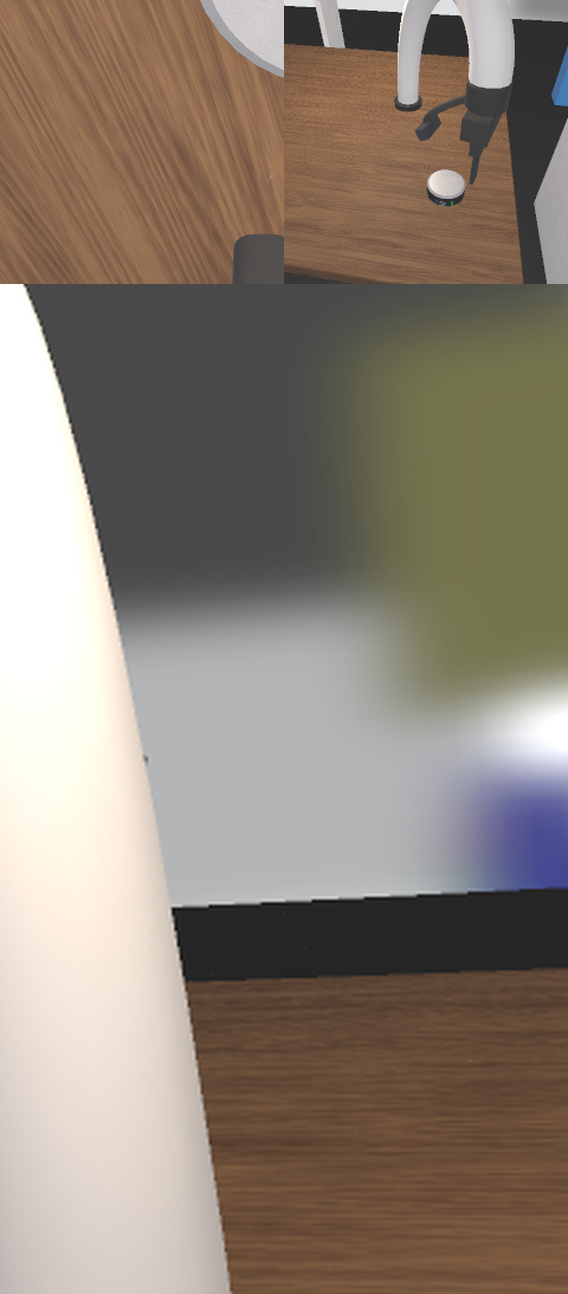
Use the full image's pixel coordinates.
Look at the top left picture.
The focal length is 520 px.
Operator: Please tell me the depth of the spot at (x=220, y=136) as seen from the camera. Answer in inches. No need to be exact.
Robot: 8 in
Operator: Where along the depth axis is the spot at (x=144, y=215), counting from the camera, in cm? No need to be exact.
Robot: 24 cm
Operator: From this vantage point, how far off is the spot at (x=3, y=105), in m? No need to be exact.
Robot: 0.22 m
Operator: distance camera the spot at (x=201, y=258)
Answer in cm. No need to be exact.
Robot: 24 cm
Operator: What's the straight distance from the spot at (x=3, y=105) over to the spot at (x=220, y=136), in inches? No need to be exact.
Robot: 3 in
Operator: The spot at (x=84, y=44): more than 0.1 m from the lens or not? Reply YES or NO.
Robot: YES
